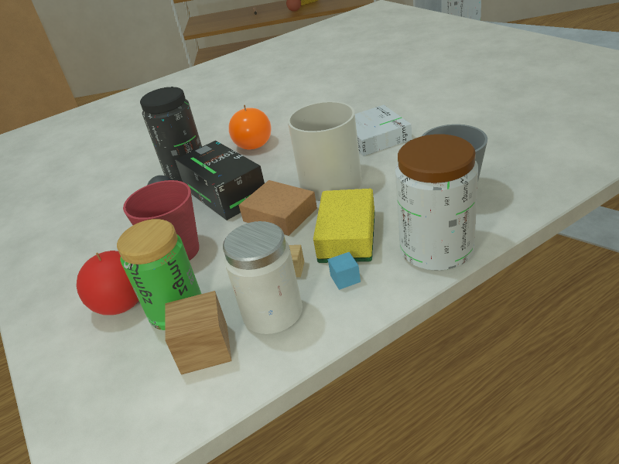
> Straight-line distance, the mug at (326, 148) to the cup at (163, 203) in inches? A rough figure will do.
Roughly 9 inches.
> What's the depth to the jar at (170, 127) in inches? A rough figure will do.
Roughly 32 inches.
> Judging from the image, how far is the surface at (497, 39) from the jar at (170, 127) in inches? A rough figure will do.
Roughly 29 inches.
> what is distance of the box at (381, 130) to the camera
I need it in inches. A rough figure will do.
Roughly 33 inches.
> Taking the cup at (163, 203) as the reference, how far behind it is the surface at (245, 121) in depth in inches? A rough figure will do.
Roughly 6 inches.
